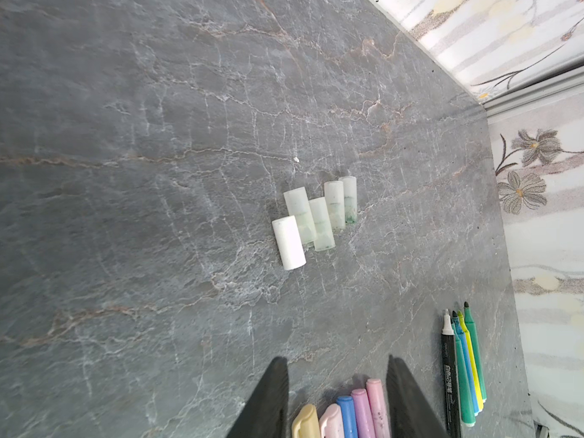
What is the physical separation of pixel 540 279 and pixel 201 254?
76.2 centimetres

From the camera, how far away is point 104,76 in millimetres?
146

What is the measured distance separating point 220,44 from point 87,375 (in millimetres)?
174

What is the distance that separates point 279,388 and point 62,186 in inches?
4.57

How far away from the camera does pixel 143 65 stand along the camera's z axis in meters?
0.156

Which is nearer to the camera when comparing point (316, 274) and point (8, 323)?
point (8, 323)

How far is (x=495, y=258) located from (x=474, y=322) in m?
0.176

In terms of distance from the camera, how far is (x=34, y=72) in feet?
0.434

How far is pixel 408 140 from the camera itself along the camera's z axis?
327 millimetres

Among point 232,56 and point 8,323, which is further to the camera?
point 232,56

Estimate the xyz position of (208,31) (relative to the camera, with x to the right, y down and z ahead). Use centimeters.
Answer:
(-4.9, -10.8, 18.1)

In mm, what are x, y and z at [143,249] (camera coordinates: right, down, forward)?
(-68, 13, 147)

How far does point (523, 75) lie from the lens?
0.541 metres

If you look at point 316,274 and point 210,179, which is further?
point 316,274

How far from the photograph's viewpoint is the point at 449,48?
1.477 feet

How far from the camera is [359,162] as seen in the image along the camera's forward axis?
0.851 feet

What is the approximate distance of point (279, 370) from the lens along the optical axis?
3.54 inches

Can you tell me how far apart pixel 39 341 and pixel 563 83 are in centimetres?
85.1

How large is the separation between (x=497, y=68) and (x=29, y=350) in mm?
735

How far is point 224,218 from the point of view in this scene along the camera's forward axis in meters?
0.173

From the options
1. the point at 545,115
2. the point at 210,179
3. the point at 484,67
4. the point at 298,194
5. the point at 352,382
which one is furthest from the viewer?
the point at 545,115

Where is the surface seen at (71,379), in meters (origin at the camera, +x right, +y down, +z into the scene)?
(-0.083, 0.058, 0.128)

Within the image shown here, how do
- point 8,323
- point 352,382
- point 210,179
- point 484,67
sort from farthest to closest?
point 484,67
point 352,382
point 210,179
point 8,323
